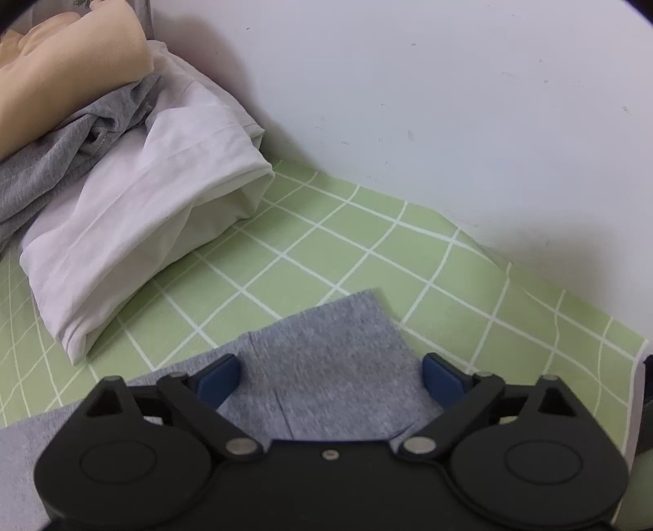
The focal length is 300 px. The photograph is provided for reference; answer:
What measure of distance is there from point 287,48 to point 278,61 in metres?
0.018

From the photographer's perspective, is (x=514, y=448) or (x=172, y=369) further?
(x=172, y=369)

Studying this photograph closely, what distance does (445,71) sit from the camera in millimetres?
138

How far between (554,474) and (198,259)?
228mm

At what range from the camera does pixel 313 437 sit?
133 millimetres

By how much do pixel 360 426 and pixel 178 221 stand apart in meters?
0.151

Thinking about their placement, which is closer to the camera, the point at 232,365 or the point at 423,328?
the point at 232,365

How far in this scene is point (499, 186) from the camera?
167mm

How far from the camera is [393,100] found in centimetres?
17.5

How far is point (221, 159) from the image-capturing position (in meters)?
0.177

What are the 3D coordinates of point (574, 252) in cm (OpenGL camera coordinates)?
(15.8, 2.1, -15.3)

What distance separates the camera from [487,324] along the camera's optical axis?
0.556 feet

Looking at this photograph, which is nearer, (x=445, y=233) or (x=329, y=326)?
(x=329, y=326)

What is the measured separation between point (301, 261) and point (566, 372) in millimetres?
192

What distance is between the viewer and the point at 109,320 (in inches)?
6.65

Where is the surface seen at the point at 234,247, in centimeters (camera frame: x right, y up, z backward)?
(-7.3, 2.7, -21.6)

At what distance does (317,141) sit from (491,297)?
0.618 feet

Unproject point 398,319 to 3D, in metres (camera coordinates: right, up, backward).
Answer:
(0.038, -0.021, -0.175)

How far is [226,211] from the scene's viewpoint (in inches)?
8.43

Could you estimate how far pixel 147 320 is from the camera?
6.92 inches

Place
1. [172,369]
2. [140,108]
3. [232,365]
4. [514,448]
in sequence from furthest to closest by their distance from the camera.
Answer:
[140,108]
[172,369]
[232,365]
[514,448]

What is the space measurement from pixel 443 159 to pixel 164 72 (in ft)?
0.783

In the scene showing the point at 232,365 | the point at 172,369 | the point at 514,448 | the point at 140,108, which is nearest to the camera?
the point at 514,448
